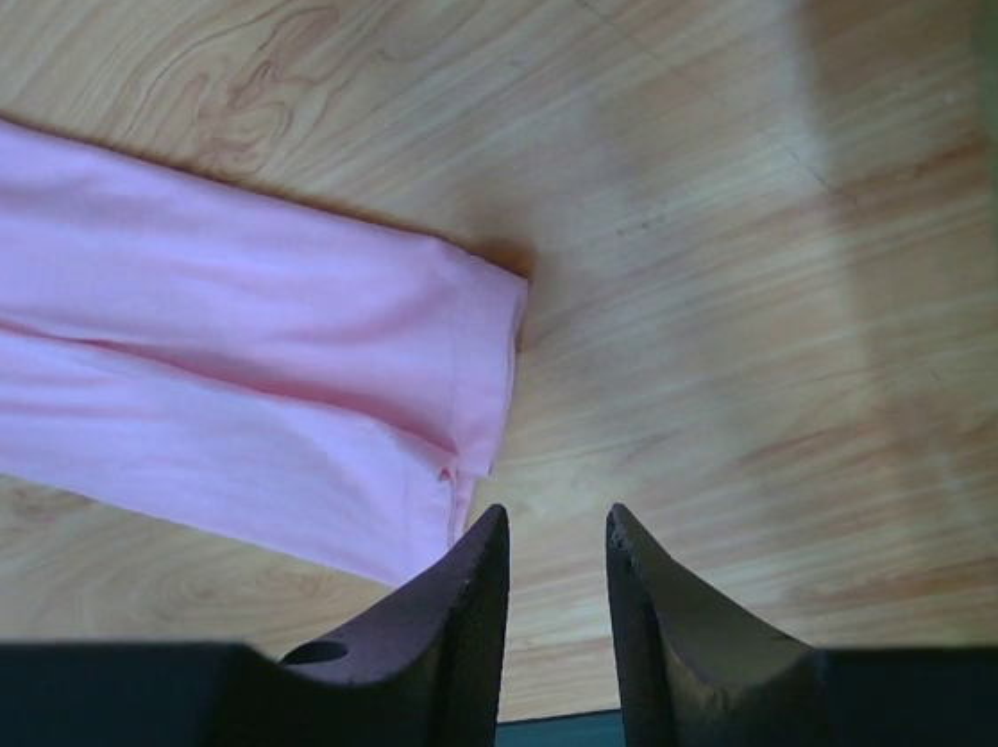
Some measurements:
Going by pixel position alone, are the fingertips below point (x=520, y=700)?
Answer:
No.
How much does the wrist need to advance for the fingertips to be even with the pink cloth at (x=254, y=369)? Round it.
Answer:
Something like 5 in.
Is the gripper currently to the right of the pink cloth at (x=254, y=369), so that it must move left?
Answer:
yes
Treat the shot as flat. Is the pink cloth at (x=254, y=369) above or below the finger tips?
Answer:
In the shot, the pink cloth at (x=254, y=369) is above the finger tips.
